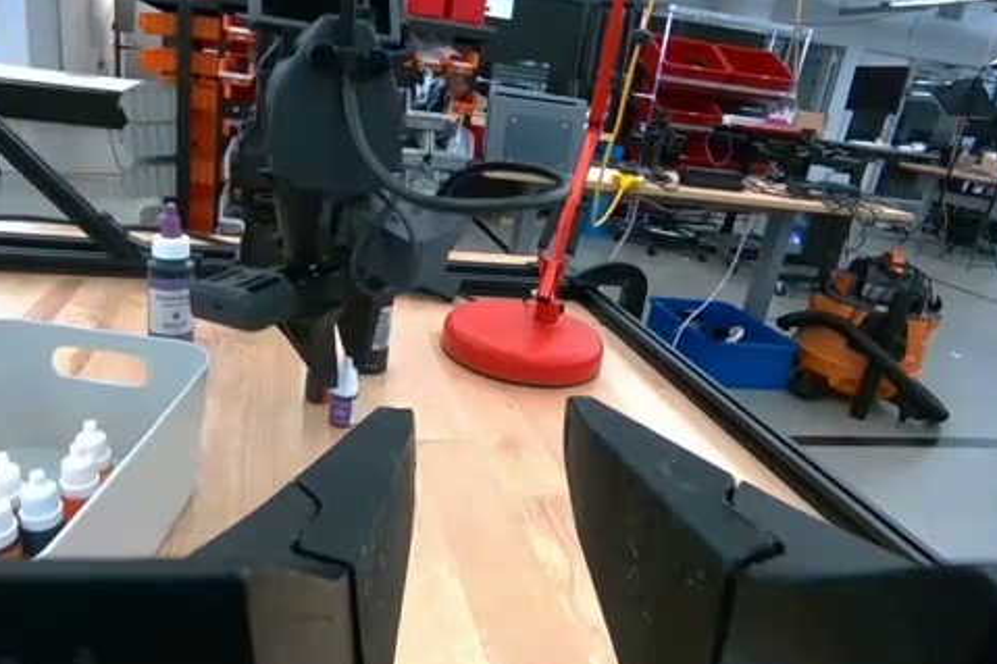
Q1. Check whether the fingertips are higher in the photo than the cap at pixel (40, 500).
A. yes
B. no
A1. A

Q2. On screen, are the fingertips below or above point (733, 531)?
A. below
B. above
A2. B

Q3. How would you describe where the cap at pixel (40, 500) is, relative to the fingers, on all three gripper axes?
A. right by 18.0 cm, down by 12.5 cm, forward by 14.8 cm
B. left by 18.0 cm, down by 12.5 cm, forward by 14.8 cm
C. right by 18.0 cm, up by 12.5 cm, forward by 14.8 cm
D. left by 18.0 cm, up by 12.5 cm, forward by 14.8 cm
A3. B

